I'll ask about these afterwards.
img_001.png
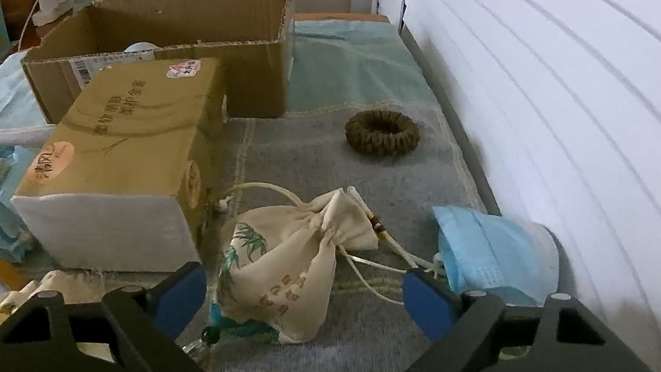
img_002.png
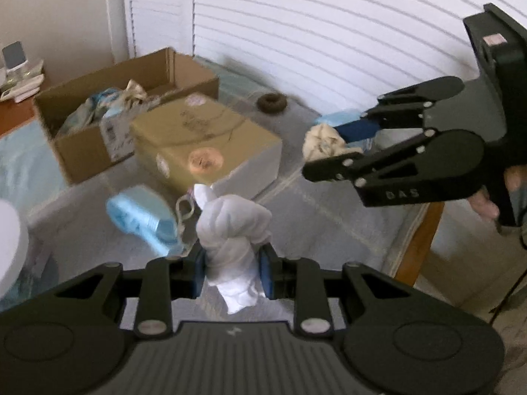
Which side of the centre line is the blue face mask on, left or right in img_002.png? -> left
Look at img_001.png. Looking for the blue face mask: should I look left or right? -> right
